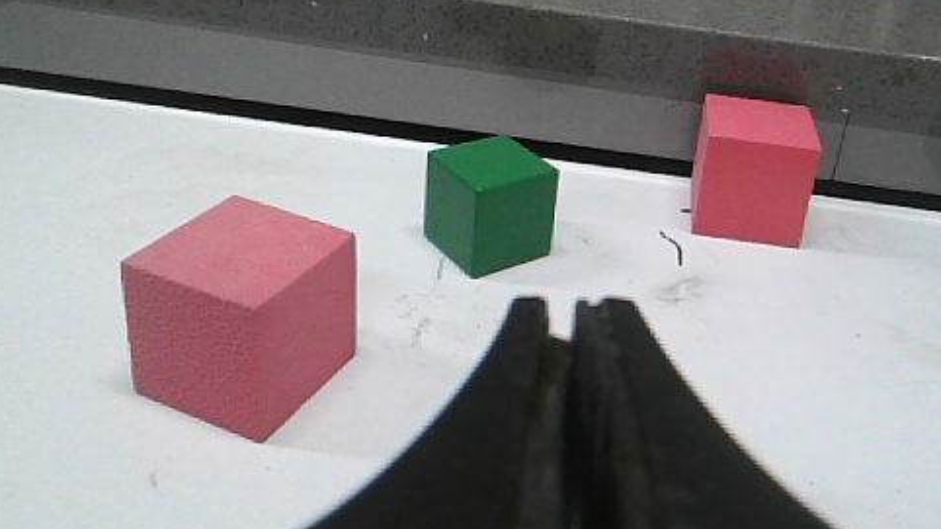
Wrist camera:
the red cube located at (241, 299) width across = 9.3 centimeters
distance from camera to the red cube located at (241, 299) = 33.0 centimeters
